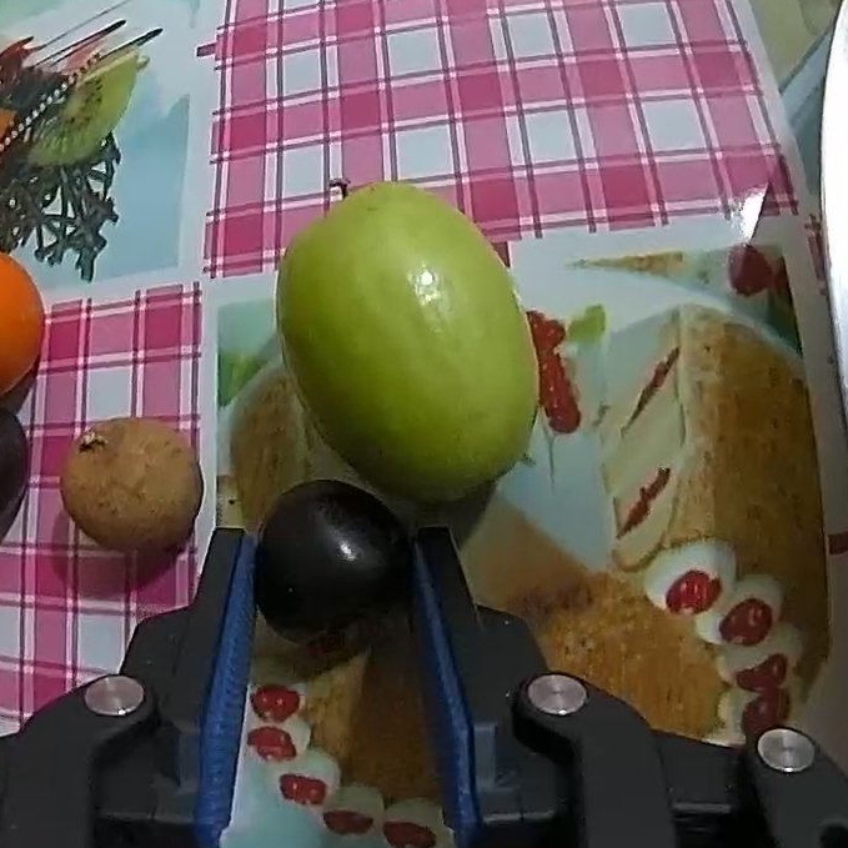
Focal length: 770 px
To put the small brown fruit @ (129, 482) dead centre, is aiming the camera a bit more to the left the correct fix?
Yes
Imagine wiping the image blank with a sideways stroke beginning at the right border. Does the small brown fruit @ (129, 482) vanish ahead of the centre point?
No
